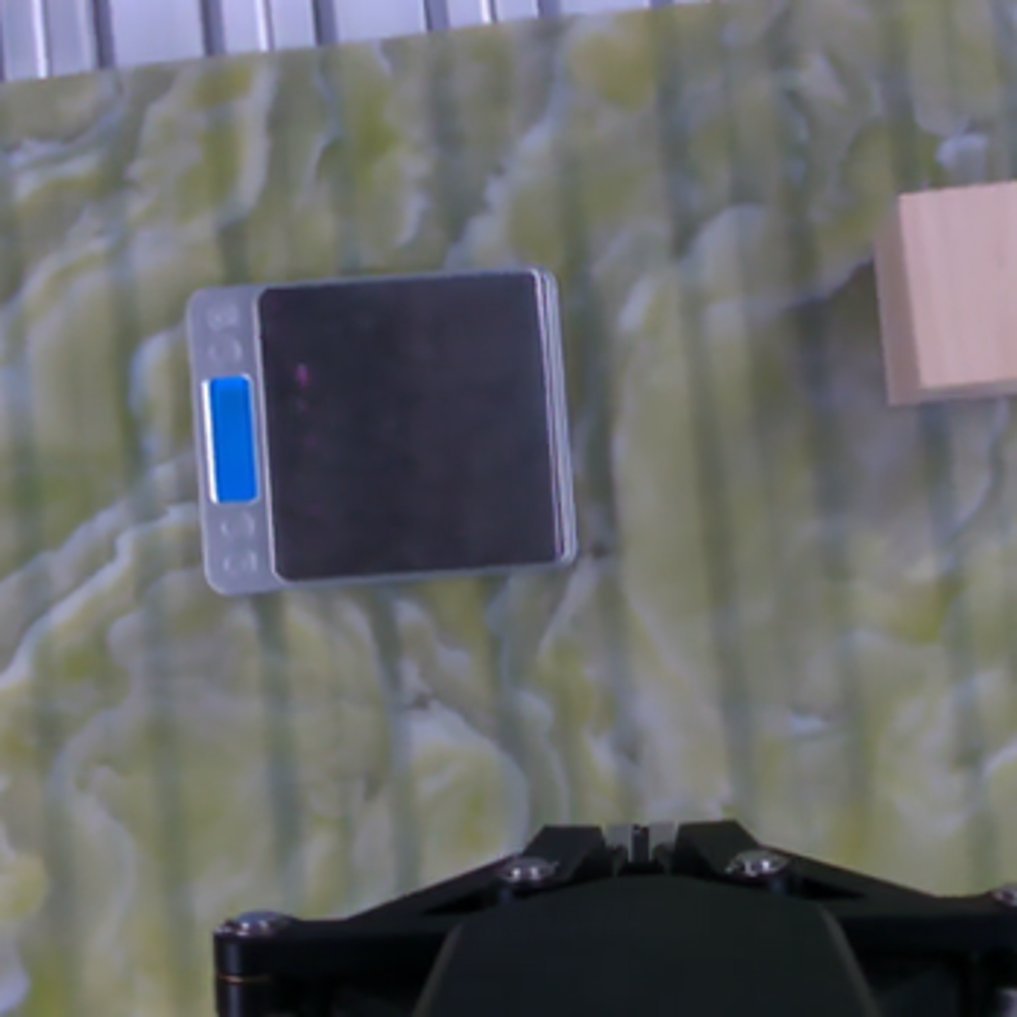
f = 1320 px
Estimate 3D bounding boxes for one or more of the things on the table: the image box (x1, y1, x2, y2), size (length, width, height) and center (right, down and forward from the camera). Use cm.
- digital pocket scale: [187, 269, 576, 593]; [12.7, 10.2, 1.6]; [-4.3, -2.7, 46.5] cm

